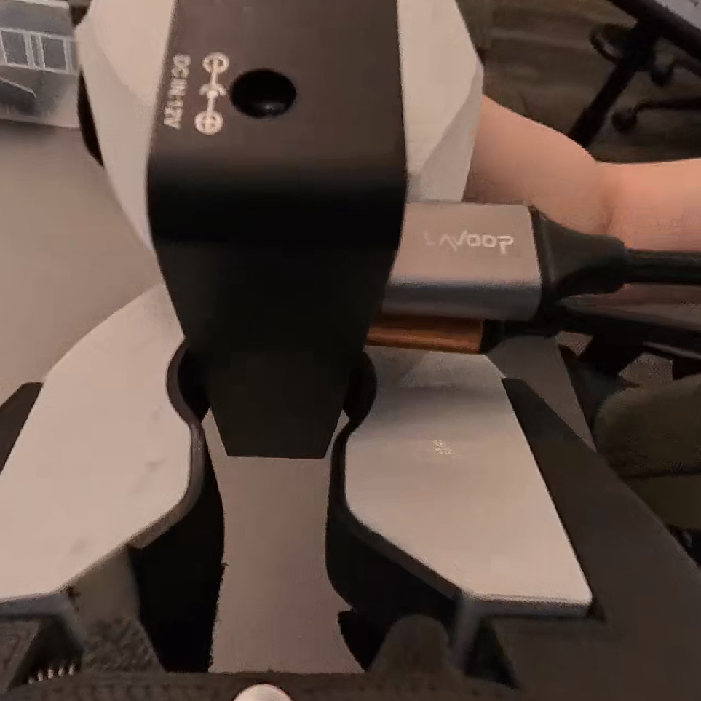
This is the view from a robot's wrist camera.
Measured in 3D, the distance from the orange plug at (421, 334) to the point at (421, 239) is 15 mm.
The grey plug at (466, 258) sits 78 mm from the camera.
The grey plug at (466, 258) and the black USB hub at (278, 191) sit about 34 mm from each other.
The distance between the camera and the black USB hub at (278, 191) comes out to 51 mm.
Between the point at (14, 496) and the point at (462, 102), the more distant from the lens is the point at (462, 102).
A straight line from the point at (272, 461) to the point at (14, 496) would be 260 mm long.
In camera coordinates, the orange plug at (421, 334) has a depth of 87 mm.
